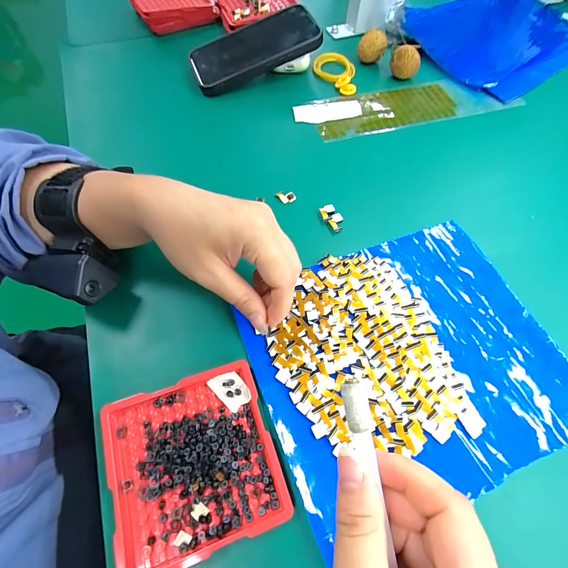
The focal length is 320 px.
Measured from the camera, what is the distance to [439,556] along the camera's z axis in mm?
112

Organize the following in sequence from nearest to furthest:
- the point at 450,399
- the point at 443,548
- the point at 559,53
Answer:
the point at 443,548 → the point at 450,399 → the point at 559,53

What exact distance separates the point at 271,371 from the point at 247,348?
2.5 centimetres

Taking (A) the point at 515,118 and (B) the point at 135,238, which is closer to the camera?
(B) the point at 135,238

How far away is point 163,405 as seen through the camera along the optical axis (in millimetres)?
219

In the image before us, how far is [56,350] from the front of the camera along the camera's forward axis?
32.5 centimetres

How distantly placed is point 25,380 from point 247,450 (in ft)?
0.541

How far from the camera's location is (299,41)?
0.382 metres

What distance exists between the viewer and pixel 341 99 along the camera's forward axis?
1.299ft

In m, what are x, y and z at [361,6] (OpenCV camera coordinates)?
(0.106, -0.377, 0.433)

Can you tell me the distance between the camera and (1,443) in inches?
7.29

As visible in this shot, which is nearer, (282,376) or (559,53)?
(282,376)

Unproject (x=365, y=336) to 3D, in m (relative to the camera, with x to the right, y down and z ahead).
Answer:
(0.064, 0.041, 0.249)

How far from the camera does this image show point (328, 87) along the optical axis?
41.0 cm

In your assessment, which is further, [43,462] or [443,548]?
[43,462]

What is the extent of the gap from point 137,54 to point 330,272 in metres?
0.419

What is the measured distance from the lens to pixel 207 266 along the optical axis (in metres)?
0.197

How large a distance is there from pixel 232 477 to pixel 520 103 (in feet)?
1.729

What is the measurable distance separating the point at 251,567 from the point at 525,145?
23.23 inches

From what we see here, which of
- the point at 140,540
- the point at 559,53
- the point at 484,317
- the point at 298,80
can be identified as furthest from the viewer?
the point at 559,53

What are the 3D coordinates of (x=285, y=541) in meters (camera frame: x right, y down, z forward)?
(0.001, 0.154, 0.191)

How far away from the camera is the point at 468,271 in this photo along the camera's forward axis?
0.286 metres

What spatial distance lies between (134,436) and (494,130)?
0.537m
